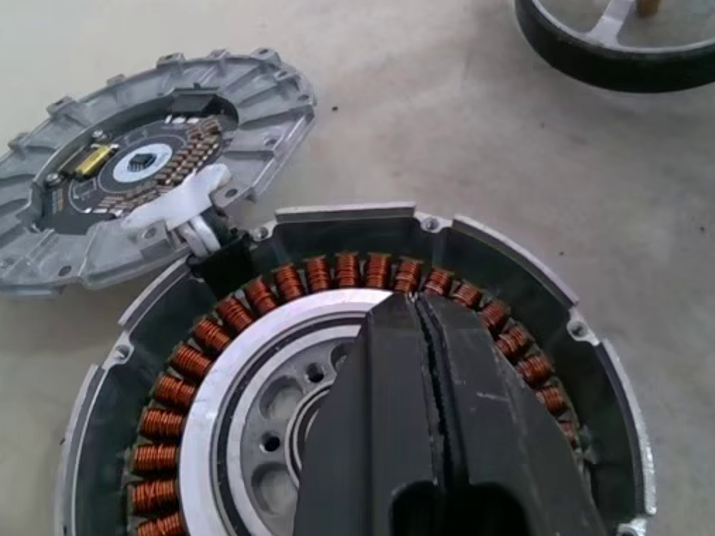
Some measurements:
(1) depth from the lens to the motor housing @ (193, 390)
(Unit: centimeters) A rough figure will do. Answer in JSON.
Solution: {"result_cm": 11}
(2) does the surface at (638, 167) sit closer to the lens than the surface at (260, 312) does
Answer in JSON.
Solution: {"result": false}
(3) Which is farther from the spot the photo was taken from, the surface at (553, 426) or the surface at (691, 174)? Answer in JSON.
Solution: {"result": "surface at (691, 174)"}
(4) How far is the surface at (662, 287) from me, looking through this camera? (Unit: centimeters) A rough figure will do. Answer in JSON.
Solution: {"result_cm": 14}
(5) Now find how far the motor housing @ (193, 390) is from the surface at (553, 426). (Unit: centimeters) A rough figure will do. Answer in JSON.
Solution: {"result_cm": 7}
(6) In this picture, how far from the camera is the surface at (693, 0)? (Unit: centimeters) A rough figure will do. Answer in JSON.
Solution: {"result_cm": 17}
